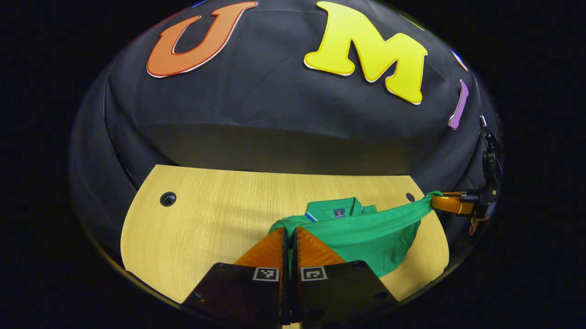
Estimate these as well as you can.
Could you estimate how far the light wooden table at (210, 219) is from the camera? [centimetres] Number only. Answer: 31
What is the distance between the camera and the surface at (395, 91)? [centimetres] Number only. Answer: 25
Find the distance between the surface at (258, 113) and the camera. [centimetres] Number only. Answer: 29
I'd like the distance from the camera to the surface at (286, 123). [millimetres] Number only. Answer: 313
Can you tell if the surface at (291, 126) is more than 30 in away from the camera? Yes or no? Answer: No.
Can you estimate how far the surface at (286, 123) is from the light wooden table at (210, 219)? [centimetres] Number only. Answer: 33
